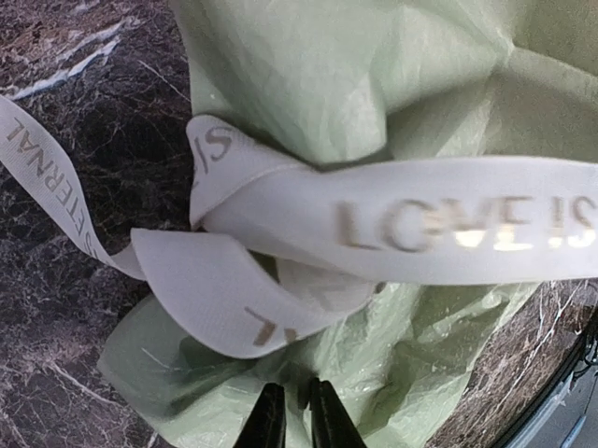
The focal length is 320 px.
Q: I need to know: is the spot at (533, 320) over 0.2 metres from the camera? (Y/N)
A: Y.
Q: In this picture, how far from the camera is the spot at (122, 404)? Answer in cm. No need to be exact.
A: 12 centimetres.
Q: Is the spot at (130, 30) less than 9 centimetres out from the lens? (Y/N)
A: N.
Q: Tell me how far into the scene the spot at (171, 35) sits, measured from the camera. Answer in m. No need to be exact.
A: 0.12 metres.
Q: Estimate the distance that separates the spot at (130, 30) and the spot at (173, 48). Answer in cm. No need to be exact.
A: 2 centimetres.
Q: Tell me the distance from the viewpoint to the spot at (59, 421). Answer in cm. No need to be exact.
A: 11 centimetres.
